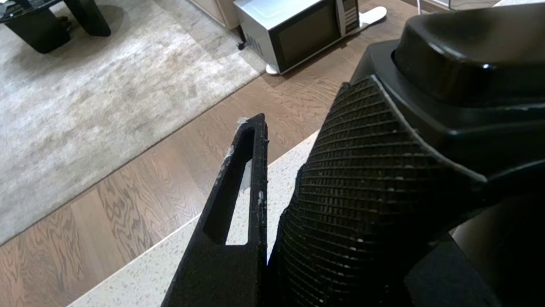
Need depth of the spot at (226, 3) from the camera. (Unit: metres) 1.81
Nearer to camera: the spot at (82, 62), or the spot at (172, 138)? spot at (172, 138)
What's the depth of the spot at (7, 3) in this frame (metres)? 2.18
Along the viewing direction, how far away is the spot at (33, 150) (metres)? 2.02
Estimate how far from the lens the spot at (52, 167) is. (Unit: metres) 1.89
How far does the spot at (179, 189) lie from the point of view of this shot (metres)? 1.60
